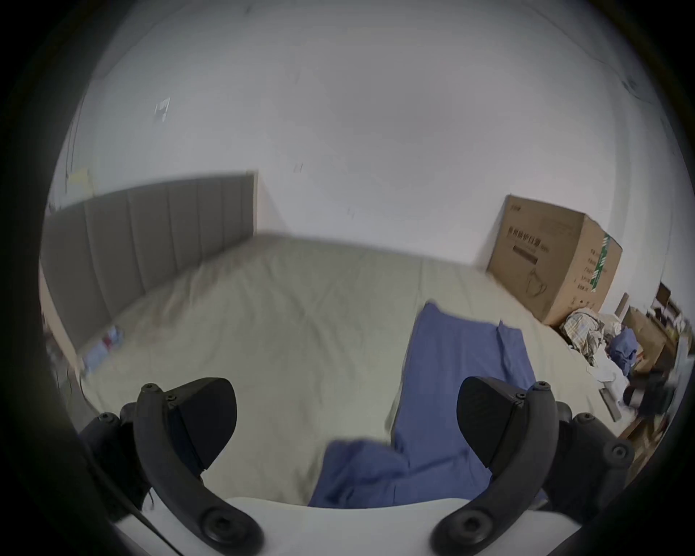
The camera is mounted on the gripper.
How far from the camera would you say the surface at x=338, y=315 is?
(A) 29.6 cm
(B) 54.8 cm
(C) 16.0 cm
B

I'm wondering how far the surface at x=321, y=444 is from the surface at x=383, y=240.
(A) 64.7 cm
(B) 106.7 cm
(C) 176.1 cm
B

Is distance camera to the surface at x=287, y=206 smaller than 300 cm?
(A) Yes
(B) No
A

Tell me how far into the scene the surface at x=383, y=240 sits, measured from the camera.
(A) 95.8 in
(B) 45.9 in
B

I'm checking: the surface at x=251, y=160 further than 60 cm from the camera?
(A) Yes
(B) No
A

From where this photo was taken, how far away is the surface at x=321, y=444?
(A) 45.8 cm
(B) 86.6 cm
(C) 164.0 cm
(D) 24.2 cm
D

